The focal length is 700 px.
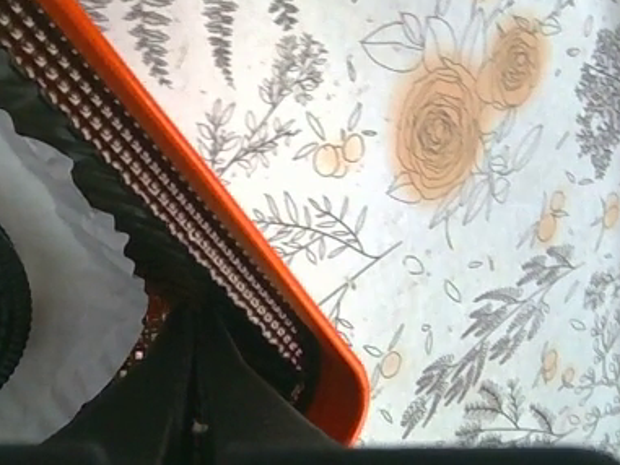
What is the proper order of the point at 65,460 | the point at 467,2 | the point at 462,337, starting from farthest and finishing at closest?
the point at 462,337 > the point at 467,2 > the point at 65,460

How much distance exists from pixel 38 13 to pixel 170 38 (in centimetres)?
4.8

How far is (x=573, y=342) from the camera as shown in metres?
0.314

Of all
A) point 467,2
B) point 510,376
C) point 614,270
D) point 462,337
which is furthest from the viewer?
point 614,270

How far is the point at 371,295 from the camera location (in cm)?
22.3

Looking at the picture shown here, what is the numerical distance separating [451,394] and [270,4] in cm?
15.7

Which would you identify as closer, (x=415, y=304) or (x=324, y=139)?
(x=324, y=139)

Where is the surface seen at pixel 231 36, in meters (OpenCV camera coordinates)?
(-0.019, -0.048, 0.169)

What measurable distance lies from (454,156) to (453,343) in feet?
0.221

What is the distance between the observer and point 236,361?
4.26 inches

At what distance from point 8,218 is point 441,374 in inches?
6.70

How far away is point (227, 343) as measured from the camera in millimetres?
119

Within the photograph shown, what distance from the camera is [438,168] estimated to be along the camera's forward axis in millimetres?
231

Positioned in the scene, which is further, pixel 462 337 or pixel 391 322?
pixel 462 337

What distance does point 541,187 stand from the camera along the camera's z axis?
0.273 meters

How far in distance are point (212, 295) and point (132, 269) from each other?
0.88 inches

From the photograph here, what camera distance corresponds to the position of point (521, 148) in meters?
0.259

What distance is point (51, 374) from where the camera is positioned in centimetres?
14.6

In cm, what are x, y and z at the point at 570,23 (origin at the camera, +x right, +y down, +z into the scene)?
(9.1, -7.4, 26.3)

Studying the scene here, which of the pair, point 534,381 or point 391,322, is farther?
point 534,381

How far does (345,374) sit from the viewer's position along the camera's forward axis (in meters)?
0.144

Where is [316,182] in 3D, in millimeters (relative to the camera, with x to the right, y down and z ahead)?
(1, -14, 197)

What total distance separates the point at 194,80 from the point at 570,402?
0.239 m
